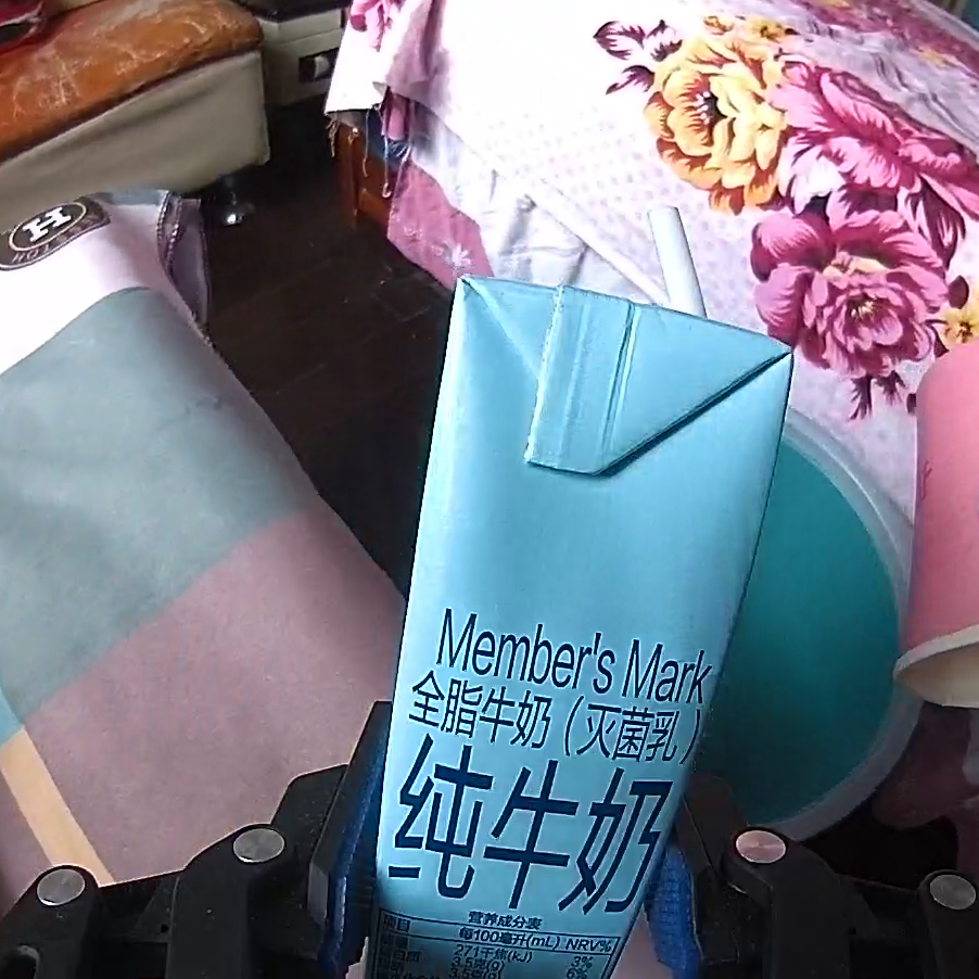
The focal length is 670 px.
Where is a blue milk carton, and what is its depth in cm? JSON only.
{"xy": [577, 677], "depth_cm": 7.7}
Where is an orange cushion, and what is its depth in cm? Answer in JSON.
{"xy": [55, 113], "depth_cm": 57.9}
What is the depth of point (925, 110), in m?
0.34
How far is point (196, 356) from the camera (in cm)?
24.3
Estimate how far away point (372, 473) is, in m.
0.82
